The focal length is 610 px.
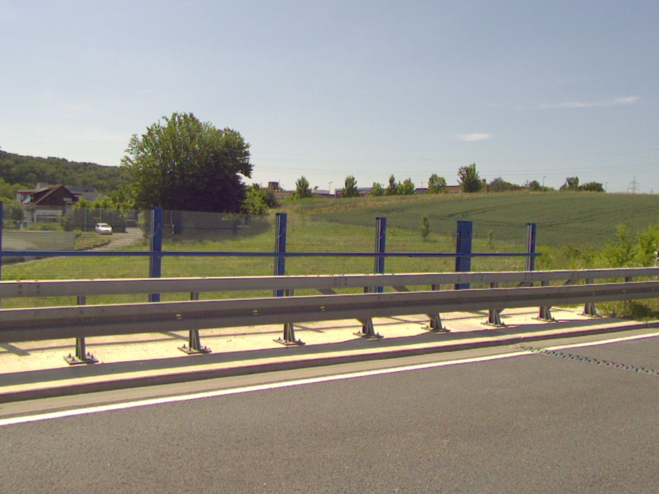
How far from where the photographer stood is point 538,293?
10.5 metres

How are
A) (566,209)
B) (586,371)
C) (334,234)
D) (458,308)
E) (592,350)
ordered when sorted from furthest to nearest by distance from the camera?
(566,209)
(334,234)
(458,308)
(592,350)
(586,371)

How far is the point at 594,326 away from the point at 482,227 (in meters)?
61.0

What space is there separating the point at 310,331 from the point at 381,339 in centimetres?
92

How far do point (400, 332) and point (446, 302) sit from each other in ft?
3.58

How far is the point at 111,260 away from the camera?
6283 cm

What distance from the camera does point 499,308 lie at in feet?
36.6

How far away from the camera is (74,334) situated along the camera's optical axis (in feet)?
19.7

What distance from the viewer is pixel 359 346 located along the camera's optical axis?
7.56 metres

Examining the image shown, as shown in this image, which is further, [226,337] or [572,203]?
[572,203]

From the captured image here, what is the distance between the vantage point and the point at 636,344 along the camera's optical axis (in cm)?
901

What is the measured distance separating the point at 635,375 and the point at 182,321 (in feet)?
16.0

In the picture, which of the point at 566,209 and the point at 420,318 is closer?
the point at 420,318

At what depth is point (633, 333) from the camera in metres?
9.98

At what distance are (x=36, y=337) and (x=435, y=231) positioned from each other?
2584 inches

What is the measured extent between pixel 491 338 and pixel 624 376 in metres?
2.11

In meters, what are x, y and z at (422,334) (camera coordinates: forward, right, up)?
(8.56, 1.21, -1.13)

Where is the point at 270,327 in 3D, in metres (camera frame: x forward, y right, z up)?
(8.16, -0.80, -1.04)

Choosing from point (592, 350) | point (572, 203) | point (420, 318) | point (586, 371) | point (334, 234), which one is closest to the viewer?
point (586, 371)

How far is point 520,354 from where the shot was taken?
8.20 meters

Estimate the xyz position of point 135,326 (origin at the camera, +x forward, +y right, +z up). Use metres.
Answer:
(6.19, -2.04, -0.80)

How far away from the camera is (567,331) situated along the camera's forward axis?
32.7 ft
